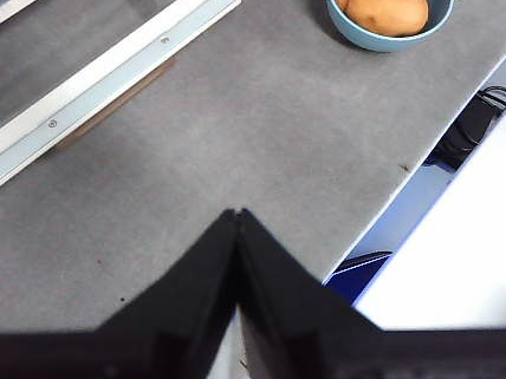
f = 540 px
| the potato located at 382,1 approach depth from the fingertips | 15.9 in |
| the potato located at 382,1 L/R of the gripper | right |
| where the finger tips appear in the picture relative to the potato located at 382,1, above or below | below |
